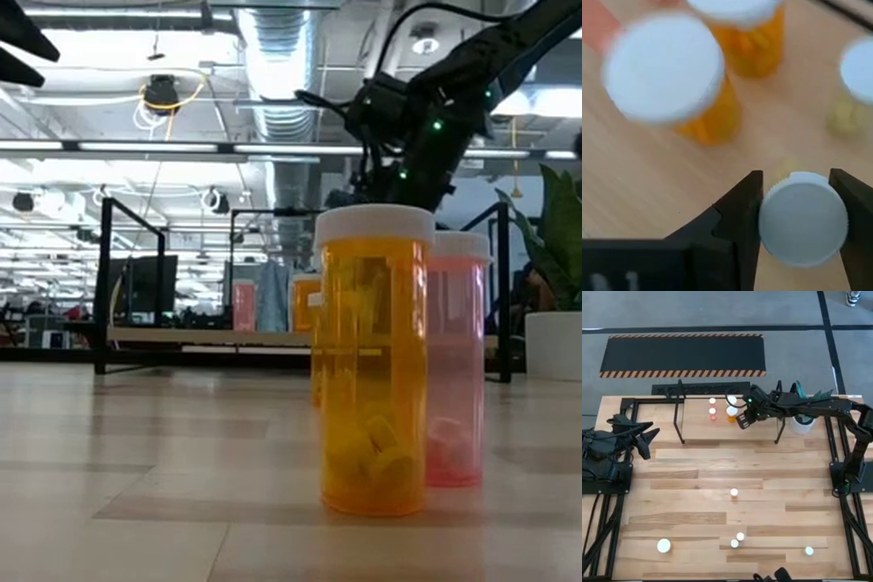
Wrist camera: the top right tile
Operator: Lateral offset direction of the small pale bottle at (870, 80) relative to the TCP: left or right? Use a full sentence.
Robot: The small pale bottle at (870, 80) lies to the gripper's right.
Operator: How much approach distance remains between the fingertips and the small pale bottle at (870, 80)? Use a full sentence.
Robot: The fingertips would come level with the small pale bottle at (870, 80) after a forward move of 1.1 centimeters.
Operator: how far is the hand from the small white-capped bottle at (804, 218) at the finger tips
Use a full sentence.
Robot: Distance from the claw tips to the small white-capped bottle at (804, 218) is estimated at 2.4 centimeters.
